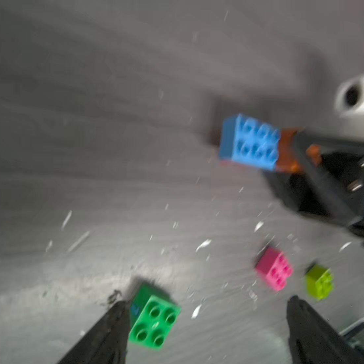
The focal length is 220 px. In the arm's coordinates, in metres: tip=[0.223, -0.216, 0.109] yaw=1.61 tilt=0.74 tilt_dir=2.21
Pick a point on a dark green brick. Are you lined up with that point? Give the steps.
Dark green brick: pixel (154, 320)
Going straight down, the gripper lands at: (132, 251)
Gap right in the picture ~ 0.007 m
Gap up in the picture ~ -0.043 m
Picture right, in the arm's axes = (cos(yaw), sin(yaw)) = (cos(1.61), sin(1.61)) = (-0.039, 0.999)
Picture up, in the arm's axes = (-sin(yaw), cos(yaw)) = (-0.999, -0.039)
Move = gap right * picture right + gap up * picture up = 0.007 * (-0.039, 0.999) + (-0.043) * (-0.999, -0.039) = (0.043, 0.009) m
Target = tip + move = (0.223, -0.216) + (0.043, 0.009) = (0.266, -0.207) m
Length of the move = sqrt(0.043**2 + 0.009**2) = 0.044 m
Lined up (within 0.02 m)? 0.044 >= 0.02, so no
